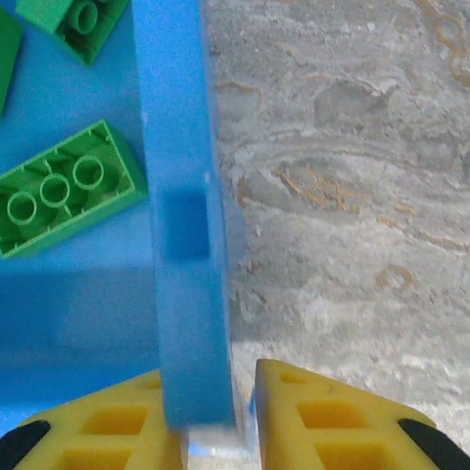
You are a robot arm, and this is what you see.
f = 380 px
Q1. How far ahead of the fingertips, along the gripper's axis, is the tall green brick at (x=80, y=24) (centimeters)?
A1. 11.3 centimeters

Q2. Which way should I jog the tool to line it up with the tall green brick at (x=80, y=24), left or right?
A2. Left

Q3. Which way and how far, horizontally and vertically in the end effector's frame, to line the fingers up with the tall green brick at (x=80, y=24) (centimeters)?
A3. Left by 5.9 centimeters, up by 8.4 centimeters

